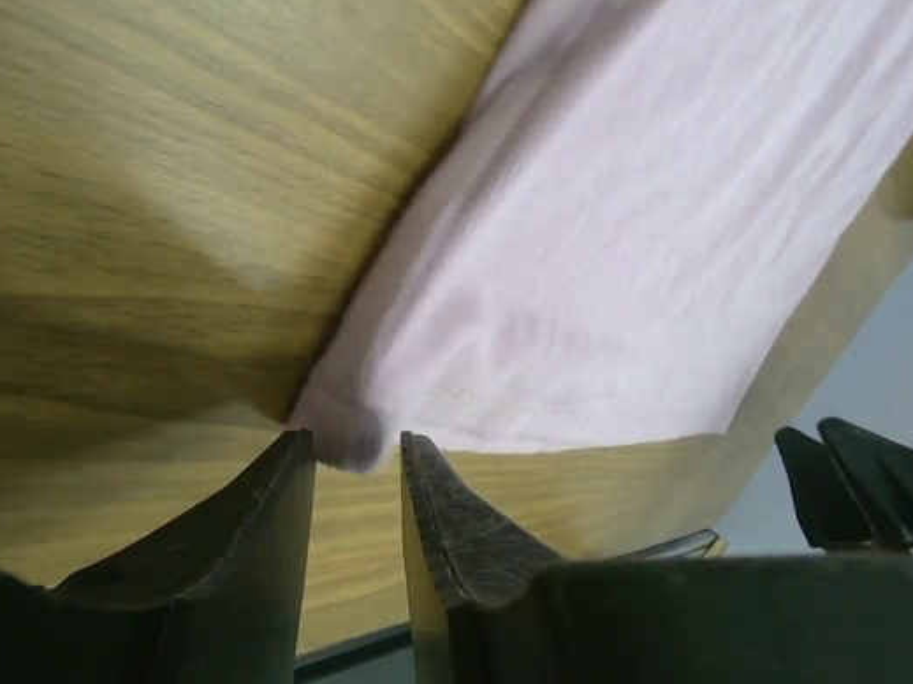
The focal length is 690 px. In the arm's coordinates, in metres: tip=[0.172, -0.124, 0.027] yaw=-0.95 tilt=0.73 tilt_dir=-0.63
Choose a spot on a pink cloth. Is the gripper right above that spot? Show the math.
Pink cloth: pixel (692, 109)
Going straight down, the gripper lands at: (294, 392)
Offset right in the picture ~ 0.153 m
Offset up in the picture ~ 0.034 m
Picture right, in the arm's axes = (cos(yaw), sin(yaw)) = (cos(-0.95), sin(-0.95)) = (0.582, -0.813)
Picture up, in the arm's axes = (-sin(yaw), cos(yaw)) = (0.813, 0.582)
Move = offset right * picture right + offset up * picture up = 0.153 * (0.582, -0.813) + 0.034 * (0.813, 0.582) = (0.117, -0.105) m
Target = tip + move = (0.172, -0.124) + (0.117, -0.105) = (0.289, -0.229) m
Length of the move = sqrt(0.117**2 + (-0.105)**2) = 0.157 m
Lined up (within 0.02 m)? 0.157 >= 0.02, so no
